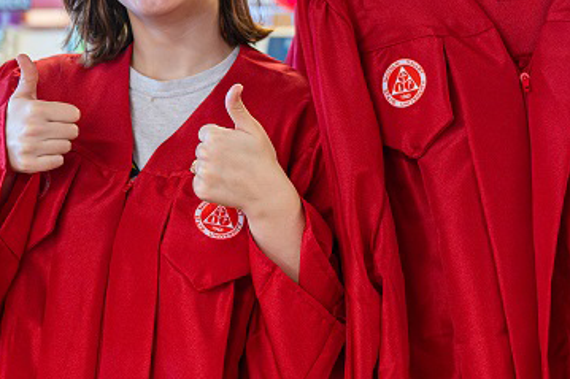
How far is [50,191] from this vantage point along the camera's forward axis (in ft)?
6.08

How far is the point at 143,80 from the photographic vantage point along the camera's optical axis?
1.88 meters

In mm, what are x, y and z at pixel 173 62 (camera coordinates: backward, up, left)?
(-1860, 182, 159)

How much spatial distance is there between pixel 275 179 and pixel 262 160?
0.10 feet

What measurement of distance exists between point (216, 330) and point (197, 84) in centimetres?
36

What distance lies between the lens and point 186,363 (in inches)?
67.9

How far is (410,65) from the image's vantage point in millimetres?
1796

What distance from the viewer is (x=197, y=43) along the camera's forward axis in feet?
6.06

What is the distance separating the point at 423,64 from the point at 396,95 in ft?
0.19

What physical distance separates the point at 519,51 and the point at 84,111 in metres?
0.63

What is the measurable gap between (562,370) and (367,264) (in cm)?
31

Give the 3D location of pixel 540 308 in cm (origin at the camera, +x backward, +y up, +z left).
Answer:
(-170, -16, -33)

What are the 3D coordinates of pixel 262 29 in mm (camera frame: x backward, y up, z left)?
(-1917, 237, 33)

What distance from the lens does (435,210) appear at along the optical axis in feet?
5.85

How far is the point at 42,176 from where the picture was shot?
6.14ft

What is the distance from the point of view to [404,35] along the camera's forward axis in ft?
5.96

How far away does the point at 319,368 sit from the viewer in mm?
1701

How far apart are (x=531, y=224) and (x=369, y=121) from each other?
260 millimetres
